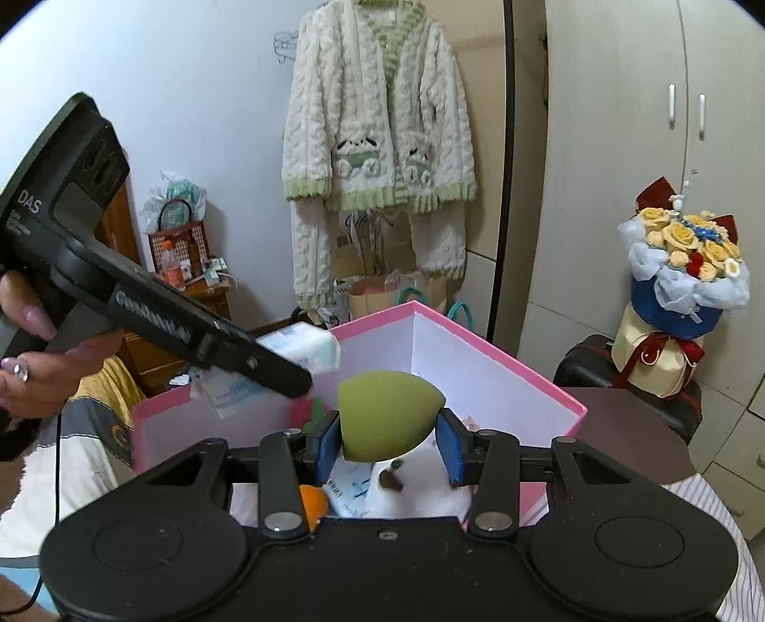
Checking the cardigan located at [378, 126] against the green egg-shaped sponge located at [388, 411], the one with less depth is the green egg-shaped sponge.
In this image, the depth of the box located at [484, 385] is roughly 12 in.
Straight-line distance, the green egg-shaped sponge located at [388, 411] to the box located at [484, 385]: 8 in.
